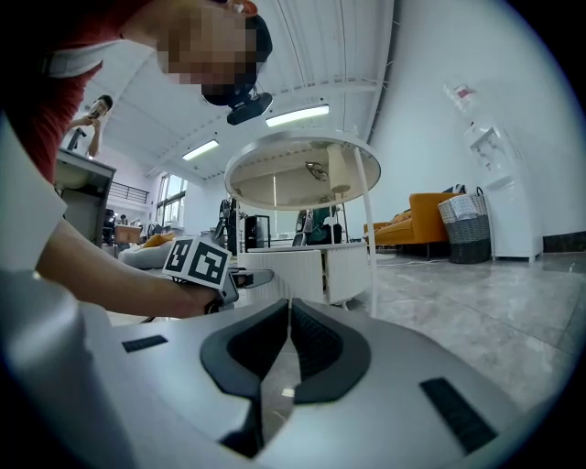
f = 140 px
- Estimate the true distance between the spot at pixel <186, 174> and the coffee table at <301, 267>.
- Approx. 5.41m.
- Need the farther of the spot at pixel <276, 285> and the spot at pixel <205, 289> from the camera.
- The spot at pixel <276, 285>.
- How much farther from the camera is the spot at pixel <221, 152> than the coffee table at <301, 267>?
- Approx. 3.03m.
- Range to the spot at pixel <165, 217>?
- Approx. 5.00m.
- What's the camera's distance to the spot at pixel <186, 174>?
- Approx. 3.82m.
